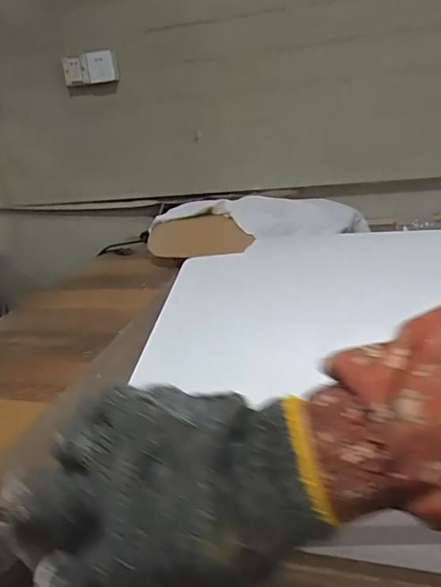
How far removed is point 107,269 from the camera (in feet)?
4.110

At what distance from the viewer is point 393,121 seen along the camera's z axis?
4.894ft

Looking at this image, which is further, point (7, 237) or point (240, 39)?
point (7, 237)

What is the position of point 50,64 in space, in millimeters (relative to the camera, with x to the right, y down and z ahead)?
(-581, -787, 1588)

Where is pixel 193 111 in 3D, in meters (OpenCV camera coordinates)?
(-0.096, -0.644, 1.638)

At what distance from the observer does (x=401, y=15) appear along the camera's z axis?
1.257 m

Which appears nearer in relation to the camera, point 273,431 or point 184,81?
point 273,431

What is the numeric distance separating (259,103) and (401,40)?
19.82 inches

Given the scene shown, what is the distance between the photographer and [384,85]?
4.436 ft

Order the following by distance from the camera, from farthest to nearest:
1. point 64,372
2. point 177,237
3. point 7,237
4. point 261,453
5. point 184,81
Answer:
point 7,237
point 184,81
point 177,237
point 64,372
point 261,453

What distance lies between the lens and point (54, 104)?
64.82 inches

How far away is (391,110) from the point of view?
57.34 inches

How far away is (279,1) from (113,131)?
0.696 m

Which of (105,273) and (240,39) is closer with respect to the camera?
(105,273)

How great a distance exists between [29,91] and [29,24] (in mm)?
207

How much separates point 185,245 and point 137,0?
877 mm

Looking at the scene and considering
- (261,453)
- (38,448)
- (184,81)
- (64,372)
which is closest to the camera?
(261,453)

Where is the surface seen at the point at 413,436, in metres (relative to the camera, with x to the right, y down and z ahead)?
(0.072, 0.054, 0.173)

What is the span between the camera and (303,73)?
4.675 ft

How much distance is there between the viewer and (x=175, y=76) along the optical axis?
1.493m

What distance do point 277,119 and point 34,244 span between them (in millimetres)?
1004

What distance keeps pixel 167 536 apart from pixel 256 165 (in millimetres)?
1813

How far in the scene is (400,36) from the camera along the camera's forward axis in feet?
4.064
